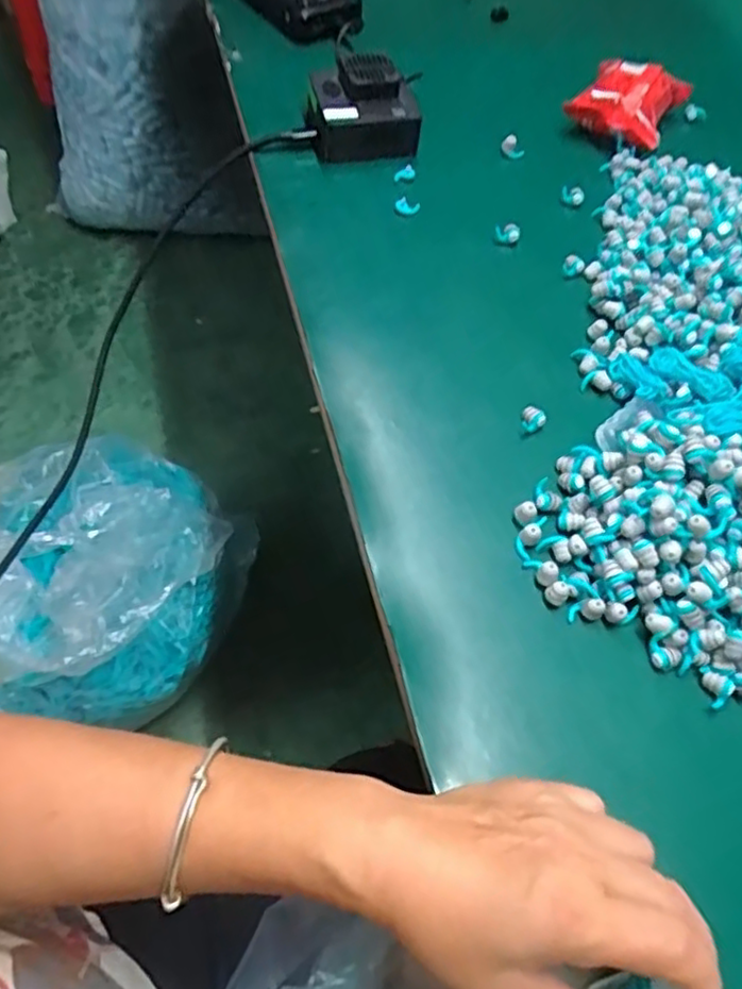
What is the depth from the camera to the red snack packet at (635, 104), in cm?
58.1
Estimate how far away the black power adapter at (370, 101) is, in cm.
53.3
